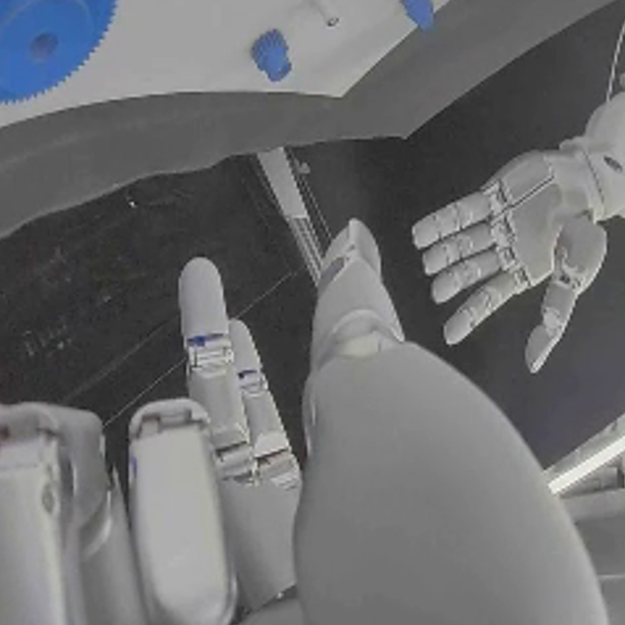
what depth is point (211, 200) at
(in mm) 779 millimetres
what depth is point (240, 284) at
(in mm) 774 millimetres
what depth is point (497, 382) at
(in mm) 1035 millimetres
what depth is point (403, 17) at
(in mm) 274 millimetres
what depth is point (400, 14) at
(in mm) 266 millimetres
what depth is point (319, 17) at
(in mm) 219 millimetres
